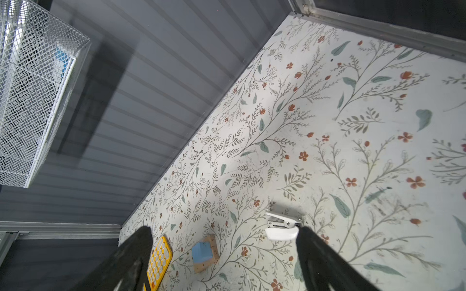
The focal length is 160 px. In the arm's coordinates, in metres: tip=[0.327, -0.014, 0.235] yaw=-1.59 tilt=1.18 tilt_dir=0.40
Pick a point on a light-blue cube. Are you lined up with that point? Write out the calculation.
Light-blue cube: pixel (201, 250)
Where the gripper would land if lowered straight down: (332, 240)
Gap right in the image ≈ -0.246 m
Gap up in the image ≈ -0.013 m
Image right, in the arm's axes = (cos(yaw), sin(yaw)) = (cos(-1.59), sin(-1.59)) = (-0.019, -1.000)
Image up, in the arm's axes = (-sin(yaw), cos(yaw)) = (1.000, -0.019)
Move = gap right × image right + gap up × image up = -0.246 × (-0.019, -1.000) + (-0.013) × (1.000, -0.019) = (-0.008, 0.246) m
Goal = tip + move = (0.327, -0.014) + (-0.008, 0.246) = (0.319, 0.232) m
Length of the move = √((-0.008)² + 0.246²) = 0.246 m
Lined up (within 0.02 m)? 0.246 ≥ 0.02, so no
